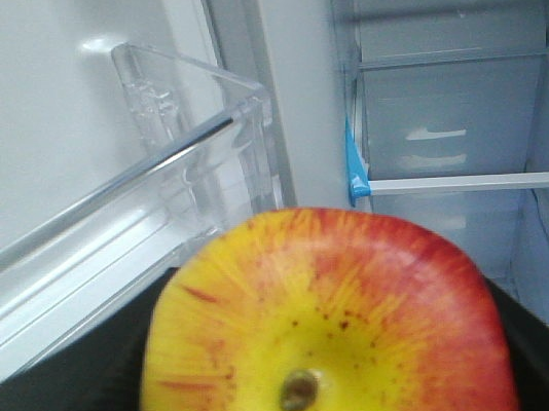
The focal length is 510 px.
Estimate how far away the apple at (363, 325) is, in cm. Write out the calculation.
Actual span ≈ 5.8 cm
Opposite edges: (150, 325), (500, 325)
Apparent span = 500 − 150 = 350 px
Depth = focal length × actual span / apparent span = 510 × 5.8 / 350 = 8.5 cm
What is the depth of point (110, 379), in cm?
7.0
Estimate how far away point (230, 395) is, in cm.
7.0
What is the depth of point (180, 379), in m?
0.07
